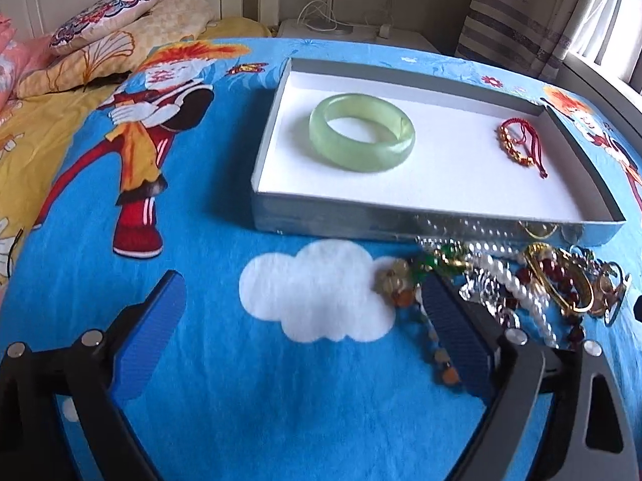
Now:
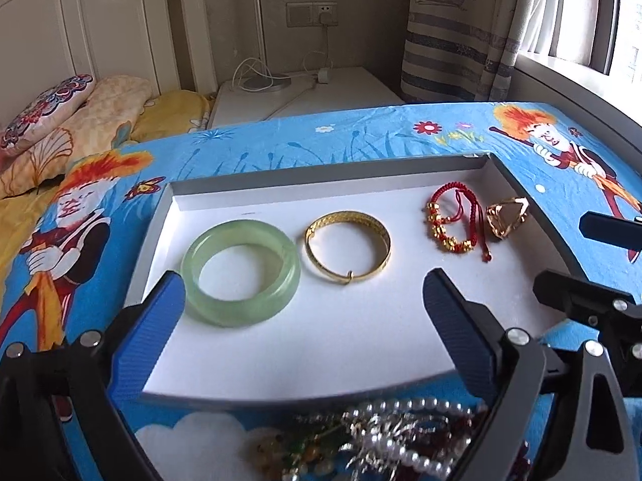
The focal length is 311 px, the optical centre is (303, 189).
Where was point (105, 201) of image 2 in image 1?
[203, 74]
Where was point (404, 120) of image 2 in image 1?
[473, 71]
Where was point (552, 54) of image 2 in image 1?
[597, 62]
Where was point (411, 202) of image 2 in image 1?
[486, 123]
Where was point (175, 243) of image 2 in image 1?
[290, 108]
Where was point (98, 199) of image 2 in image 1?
[195, 72]
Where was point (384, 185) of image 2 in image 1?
[466, 105]
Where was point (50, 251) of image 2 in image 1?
[141, 105]
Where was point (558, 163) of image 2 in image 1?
[592, 140]
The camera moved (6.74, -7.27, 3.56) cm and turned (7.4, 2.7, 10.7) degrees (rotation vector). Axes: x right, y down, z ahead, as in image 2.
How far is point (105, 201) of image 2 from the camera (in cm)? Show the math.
Match in image 1: (203, 74)
Lens distortion: too large to triangulate
Depth ≈ 27.4 cm
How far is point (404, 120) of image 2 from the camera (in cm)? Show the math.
Match in image 1: (473, 71)
Lens distortion: too large to triangulate
Depth ≈ 37.1 cm
